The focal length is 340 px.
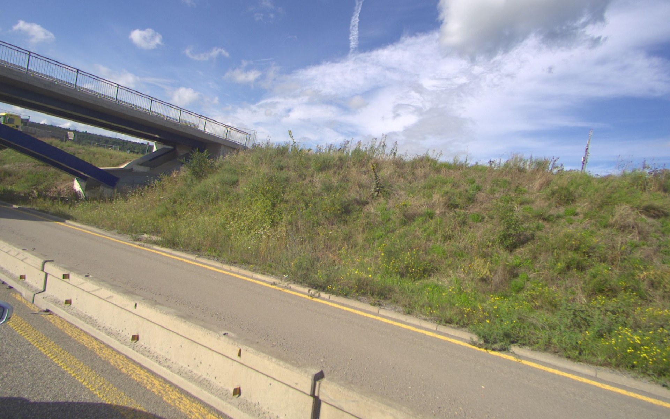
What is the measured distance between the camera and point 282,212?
12373 millimetres

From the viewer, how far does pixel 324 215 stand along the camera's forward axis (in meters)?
12.0

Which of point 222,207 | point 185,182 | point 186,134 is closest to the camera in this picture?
point 222,207

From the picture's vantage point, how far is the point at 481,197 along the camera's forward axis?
11.4 m

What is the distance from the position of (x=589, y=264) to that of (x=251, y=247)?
827cm

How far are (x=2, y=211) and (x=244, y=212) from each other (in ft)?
31.9

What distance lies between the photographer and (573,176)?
40.8 feet

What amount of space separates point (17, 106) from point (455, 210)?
34563 mm

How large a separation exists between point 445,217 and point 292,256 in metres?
5.61

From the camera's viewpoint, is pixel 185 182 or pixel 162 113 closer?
pixel 185 182

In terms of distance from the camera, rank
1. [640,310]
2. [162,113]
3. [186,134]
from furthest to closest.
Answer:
1. [186,134]
2. [162,113]
3. [640,310]

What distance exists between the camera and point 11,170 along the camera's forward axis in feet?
111

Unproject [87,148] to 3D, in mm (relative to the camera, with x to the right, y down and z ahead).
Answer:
(-31514, -8581, 43582)

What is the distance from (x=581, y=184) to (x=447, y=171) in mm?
4923

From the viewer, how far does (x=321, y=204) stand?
11882 mm

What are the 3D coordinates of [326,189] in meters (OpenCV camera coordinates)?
(-0.41, -1.17, 14.16)

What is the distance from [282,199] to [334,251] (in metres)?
3.91

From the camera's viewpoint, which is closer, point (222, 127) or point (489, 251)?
point (489, 251)

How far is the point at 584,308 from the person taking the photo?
225 inches

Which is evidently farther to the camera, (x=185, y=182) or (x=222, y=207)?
(x=185, y=182)

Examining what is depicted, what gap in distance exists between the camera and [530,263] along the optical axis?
8.46m

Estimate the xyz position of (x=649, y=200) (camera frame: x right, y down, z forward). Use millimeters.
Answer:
(8750, -487, 9633)

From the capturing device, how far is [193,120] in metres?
29.9
